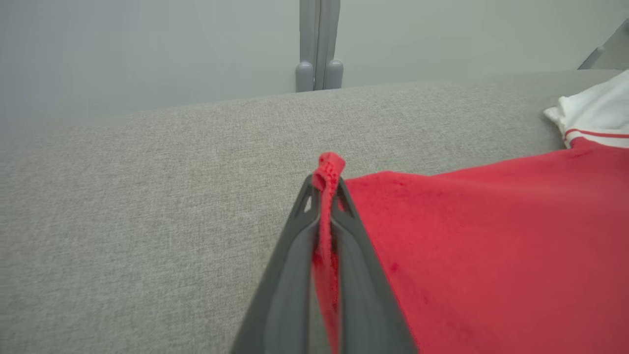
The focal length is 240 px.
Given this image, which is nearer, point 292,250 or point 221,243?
point 292,250

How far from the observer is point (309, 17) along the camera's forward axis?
0.450 meters

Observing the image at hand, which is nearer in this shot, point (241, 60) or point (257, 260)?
point (257, 260)

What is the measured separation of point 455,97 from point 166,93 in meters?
0.521

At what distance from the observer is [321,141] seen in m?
0.195

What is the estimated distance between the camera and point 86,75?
423 millimetres

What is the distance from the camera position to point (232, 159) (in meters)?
0.179

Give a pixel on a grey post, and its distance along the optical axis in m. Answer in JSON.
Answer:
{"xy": [322, 49], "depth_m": 0.506}

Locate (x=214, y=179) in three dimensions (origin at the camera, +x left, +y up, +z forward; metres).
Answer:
(0.069, -0.007, 0.166)

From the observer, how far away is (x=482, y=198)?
156mm

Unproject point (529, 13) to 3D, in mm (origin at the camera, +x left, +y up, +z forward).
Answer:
(-522, 381, 550)

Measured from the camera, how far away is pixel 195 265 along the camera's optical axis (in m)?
0.130

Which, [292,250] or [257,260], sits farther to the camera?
[257,260]

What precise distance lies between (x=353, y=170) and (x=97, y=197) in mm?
175

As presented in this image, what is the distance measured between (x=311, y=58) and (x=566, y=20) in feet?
2.291

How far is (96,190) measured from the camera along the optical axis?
0.516 feet

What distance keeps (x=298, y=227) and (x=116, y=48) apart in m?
0.529

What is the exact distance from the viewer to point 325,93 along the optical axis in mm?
251
